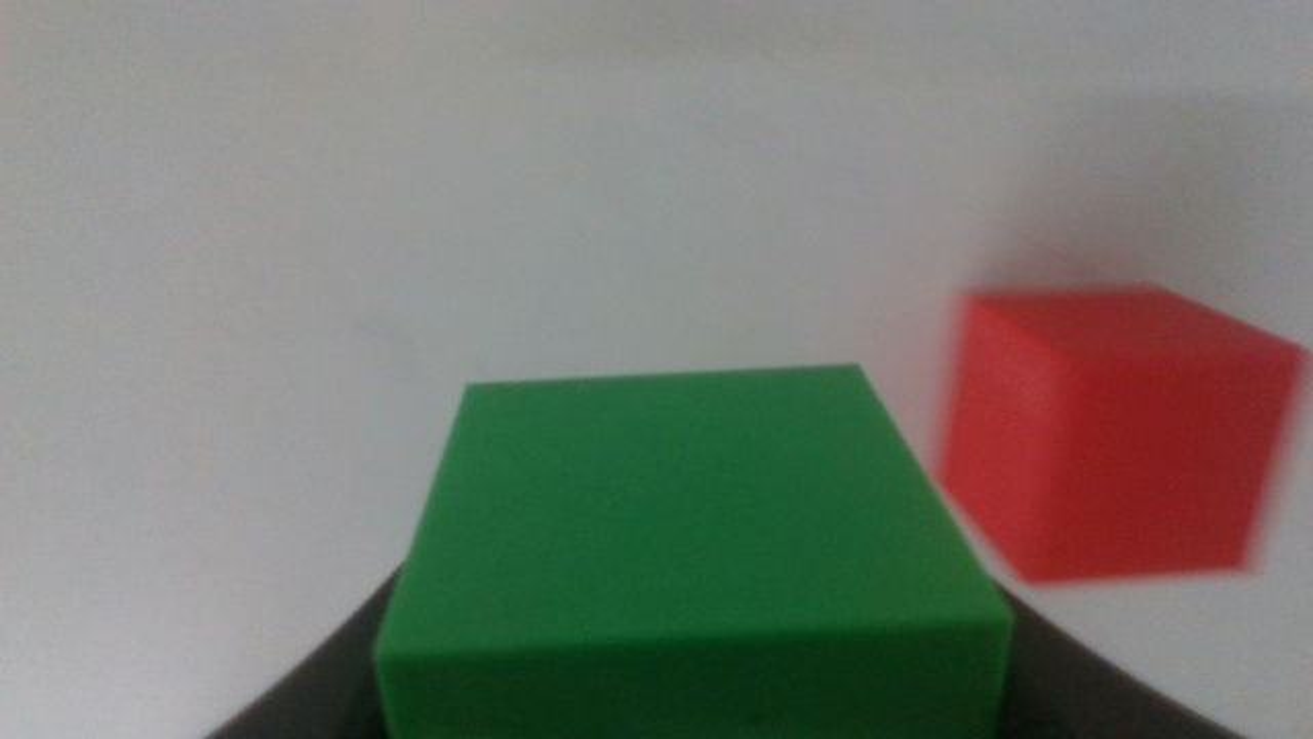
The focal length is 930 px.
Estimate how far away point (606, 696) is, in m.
0.08
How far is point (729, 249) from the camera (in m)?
0.21
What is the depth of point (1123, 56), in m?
0.21
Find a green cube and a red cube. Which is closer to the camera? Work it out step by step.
Green cube: at (690, 573), depth ~ 8.4 cm
Red cube: at (1119, 409), depth ~ 16.7 cm
Depths: 8.4 < 16.7
Answer: green cube
